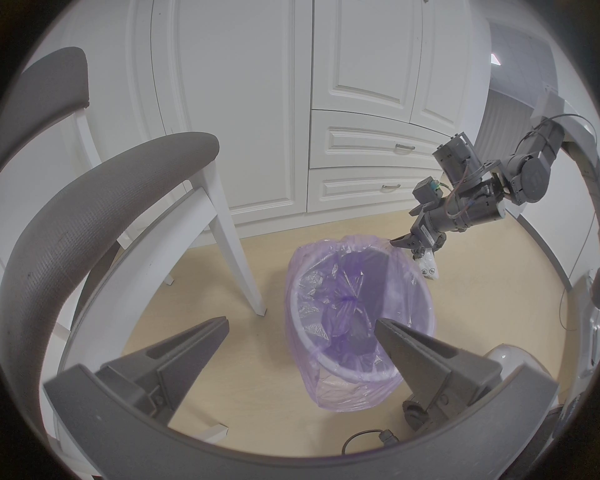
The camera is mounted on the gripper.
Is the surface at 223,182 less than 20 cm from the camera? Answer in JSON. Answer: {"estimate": false}
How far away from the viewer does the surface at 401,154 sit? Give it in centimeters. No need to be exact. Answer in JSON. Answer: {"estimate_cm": 54}
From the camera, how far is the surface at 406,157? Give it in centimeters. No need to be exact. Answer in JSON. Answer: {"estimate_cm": 55}
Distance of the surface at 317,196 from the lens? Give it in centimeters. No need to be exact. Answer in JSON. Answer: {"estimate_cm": 60}
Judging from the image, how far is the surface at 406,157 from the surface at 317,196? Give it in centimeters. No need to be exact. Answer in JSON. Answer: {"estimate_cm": 42}
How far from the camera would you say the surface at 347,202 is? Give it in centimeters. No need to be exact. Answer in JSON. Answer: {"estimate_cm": 65}
